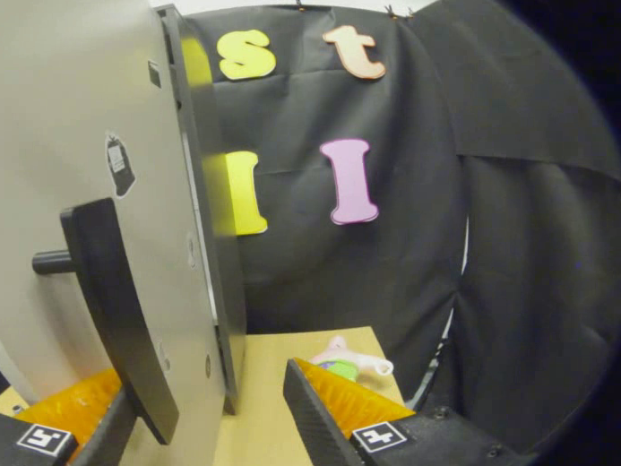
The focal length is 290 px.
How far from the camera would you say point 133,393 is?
80 mm

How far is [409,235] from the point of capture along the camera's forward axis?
808 mm

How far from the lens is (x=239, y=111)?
27.39 inches

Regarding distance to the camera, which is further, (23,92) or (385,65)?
(385,65)

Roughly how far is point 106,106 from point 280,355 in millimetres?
716

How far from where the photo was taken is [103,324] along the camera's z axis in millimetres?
69

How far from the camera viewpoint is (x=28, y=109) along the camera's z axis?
6.4 centimetres

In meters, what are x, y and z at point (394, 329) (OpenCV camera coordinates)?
(0.296, 0.335, 0.875)

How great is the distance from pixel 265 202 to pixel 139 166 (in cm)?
57.3

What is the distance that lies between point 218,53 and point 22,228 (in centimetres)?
83.0

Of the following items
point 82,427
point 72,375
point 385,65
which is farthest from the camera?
point 385,65

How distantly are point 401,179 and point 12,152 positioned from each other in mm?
810

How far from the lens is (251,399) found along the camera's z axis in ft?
1.678

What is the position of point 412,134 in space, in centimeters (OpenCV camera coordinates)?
(31.3, -30.8, 75.0)

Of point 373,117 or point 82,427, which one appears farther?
point 373,117

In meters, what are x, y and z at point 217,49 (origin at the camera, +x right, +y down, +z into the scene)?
(-0.199, -0.601, 0.643)

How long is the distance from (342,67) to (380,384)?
856 millimetres

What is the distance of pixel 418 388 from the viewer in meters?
0.977

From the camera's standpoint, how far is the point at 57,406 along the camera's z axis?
5.4 centimetres

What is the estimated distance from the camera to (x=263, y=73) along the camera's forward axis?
673mm

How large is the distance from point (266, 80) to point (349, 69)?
232mm

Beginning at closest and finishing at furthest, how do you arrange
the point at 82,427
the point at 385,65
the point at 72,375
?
the point at 82,427, the point at 72,375, the point at 385,65

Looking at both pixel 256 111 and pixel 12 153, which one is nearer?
pixel 12 153
